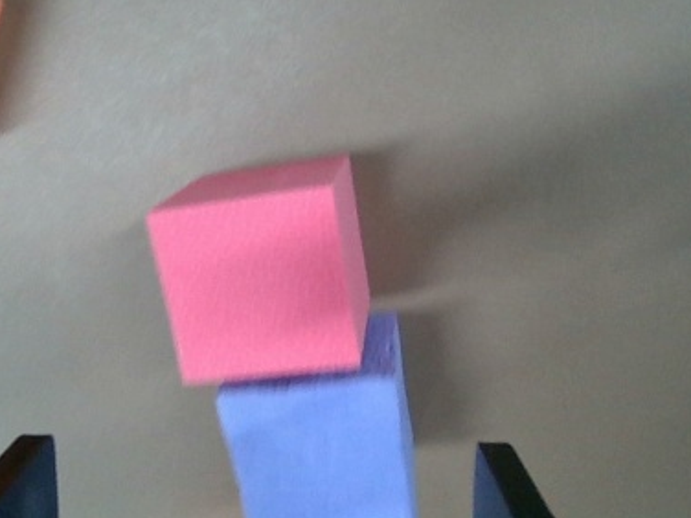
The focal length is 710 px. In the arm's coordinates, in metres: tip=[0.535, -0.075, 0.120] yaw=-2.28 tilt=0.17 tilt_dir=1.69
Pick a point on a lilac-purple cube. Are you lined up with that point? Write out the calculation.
Lilac-purple cube: pixel (322, 456)
Spot straight below the gripper: (303, 357)
Gap right in the picture ≈ 0.005 m
Gap up in the picture ≈ -0.037 m
Picture right, in the arm's axes = (cos(yaw), sin(yaw)) = (cos(-2.28), sin(-2.28)) = (-0.651, -0.759)
Picture up, in the arm's axes = (-sin(yaw), cos(yaw)) = (0.759, -0.651)
Move = gap right × picture right + gap up × picture up = 0.005 × (-0.651, -0.759) + (-0.037) × (0.759, -0.651) = (-0.031, 0.020) m
New position = tip + move = (0.535, -0.075) + (-0.031, 0.020) = (0.504, -0.055) m
Distance to move = √((-0.031)² + 0.020²) = 0.037 m
Lined up (within 0.02 m)? 0.037 ≥ 0.02, so no
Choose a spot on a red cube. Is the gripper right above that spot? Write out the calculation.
Red cube: pixel (260, 267)
Spot straight below the gripper: (303, 357)
Gap right in the picture ≈ -0.013 m
Gap up in the picture ≈ 0.031 m
Picture right, in the arm's axes = (cos(yaw), sin(yaw)) = (cos(-2.28), sin(-2.28)) = (-0.651, -0.759)
Picture up, in the arm's axes = (-sin(yaw), cos(yaw)) = (0.759, -0.651)
Move = gap right × picture right + gap up × picture up = -0.013 × (-0.651, -0.759) + 0.031 × (0.759, -0.651) = (0.032, -0.010) m
New position = tip + move = (0.535, -0.075) + (0.032, -0.010) = (0.567, -0.085) m
Distance to move = √(0.032² + (-0.010)²) = 0.034 m
Lined up (within 0.02 m)? 0.034 ≥ 0.02, so no
